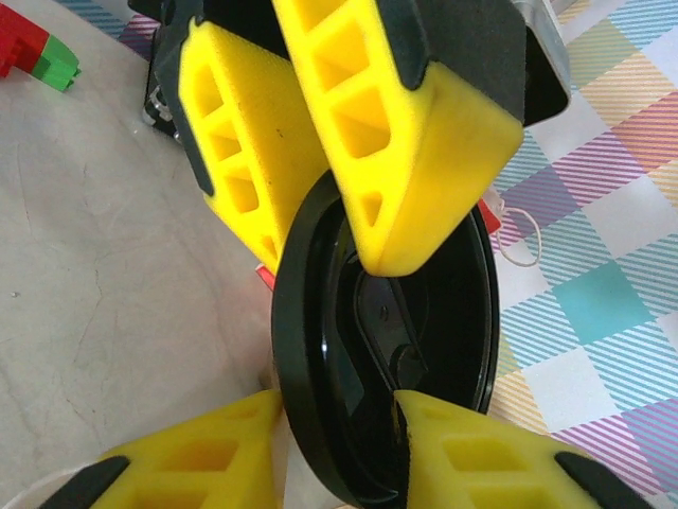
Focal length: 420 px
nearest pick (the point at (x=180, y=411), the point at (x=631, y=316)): The point at (x=180, y=411)
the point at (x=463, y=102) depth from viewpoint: 6.4 centimetres
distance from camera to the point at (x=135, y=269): 37.9 centimetres
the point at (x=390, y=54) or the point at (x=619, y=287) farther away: The point at (x=619, y=287)
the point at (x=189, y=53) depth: 9.4 centimetres
